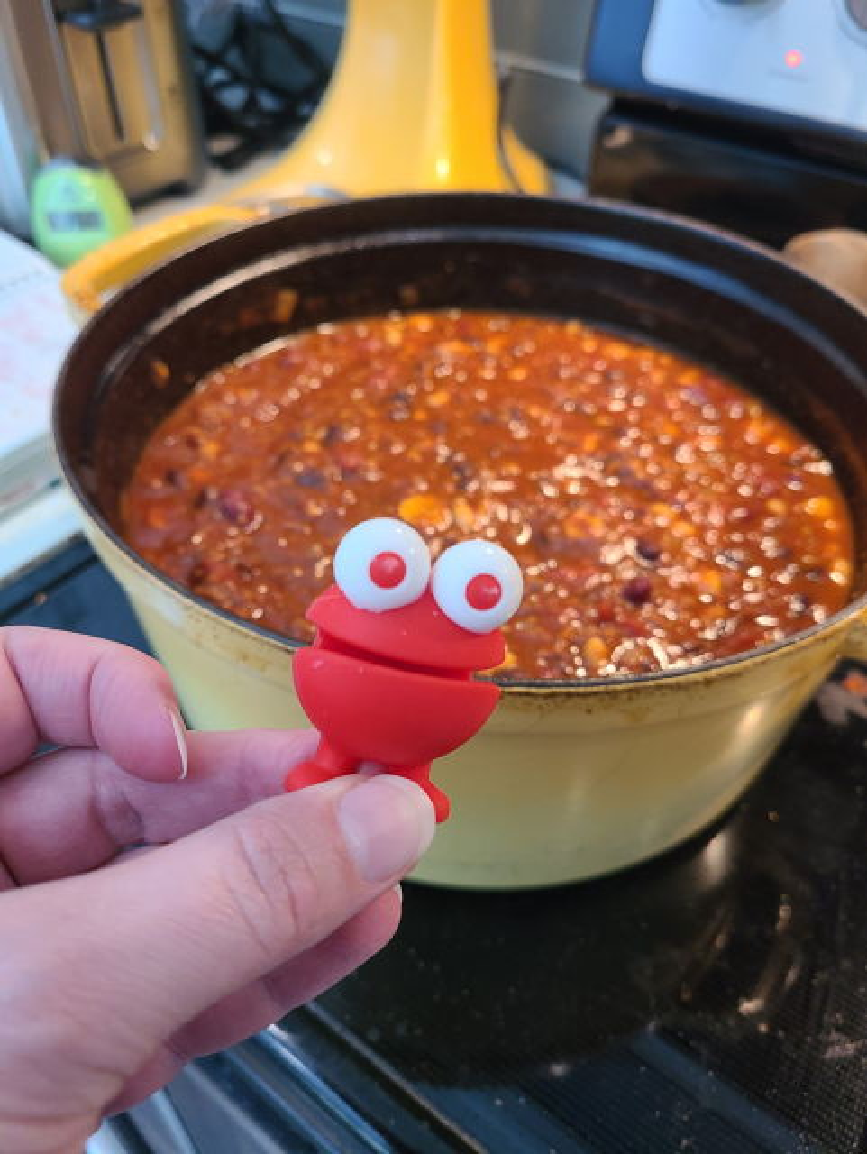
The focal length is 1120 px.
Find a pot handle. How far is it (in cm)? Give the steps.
Location: (143, 253)
Edge pixels: (65, 294), (253, 208)
Span in the image = sqrt((253 - 65)^2 + (294 - 208)^2) = 207 px
Real span ≈ 7.0 cm
Depth = focal length * real span / span in the image = 1120 * 7.0 / 207 = 37.9 cm
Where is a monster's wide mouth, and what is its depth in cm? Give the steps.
Location: (388, 660)
Edge pixels: (316, 641), (471, 680)
Span in the image = sqrt((471 - 316)^2 + (680 - 641)^2) = 160 px
Real span ≈ 2.7 cm
Depth = focal length * real span / span in the image = 1120 * 2.7 / 160 = 18.9 cm
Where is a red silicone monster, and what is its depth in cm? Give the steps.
Location: (402, 651)
Edge pixels: (352, 770), (460, 543)
Span in the image = sqrt((460 - 352)^2 + (770 - 543)^2) = 251 px
Real span ≈ 4.0 cm
Depth = focal length * real span / span in the image = 1120 * 4.0 / 251 = 17.8 cm
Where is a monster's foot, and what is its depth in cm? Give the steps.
Location: (321, 767)
Edge pixels: (283, 785), (355, 758)
Span in the image = sqrt((355 - 283)^2 + (785 - 758)^2) = 77 px
Real span ≈ 1.4 cm
Depth = focal length * real span / span in the image = 1120 * 1.4 / 77 = 20.4 cm
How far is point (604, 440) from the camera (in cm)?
44.0
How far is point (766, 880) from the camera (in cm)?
32.7
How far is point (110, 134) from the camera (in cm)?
56.7
